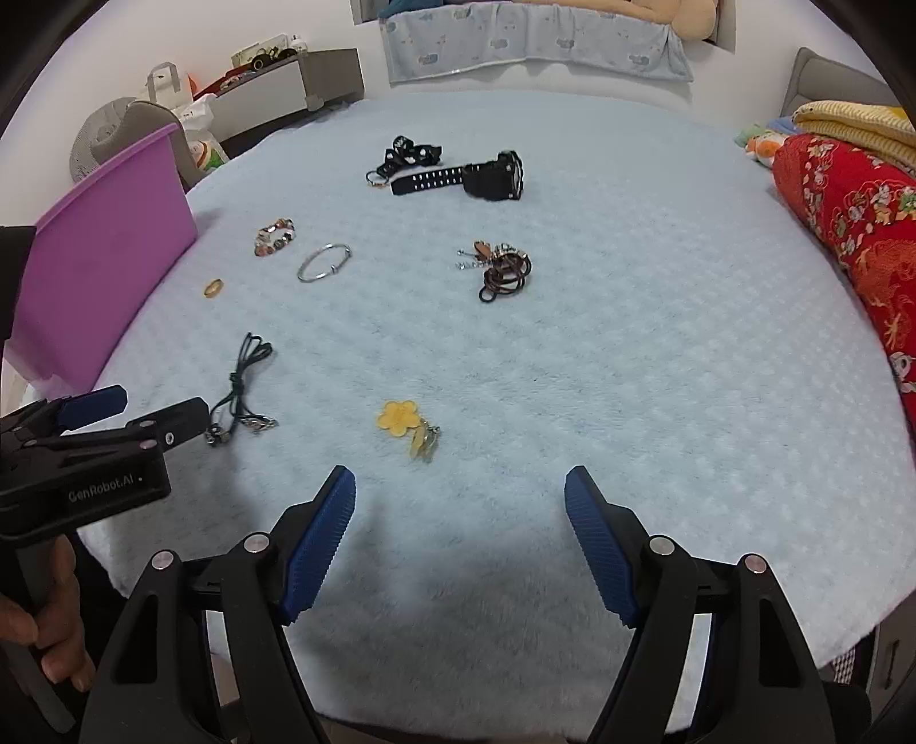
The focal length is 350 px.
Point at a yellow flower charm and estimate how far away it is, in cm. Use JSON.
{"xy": [399, 416], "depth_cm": 17.1}
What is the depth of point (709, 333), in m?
0.19
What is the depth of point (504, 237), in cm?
26.1
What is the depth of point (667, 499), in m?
0.13
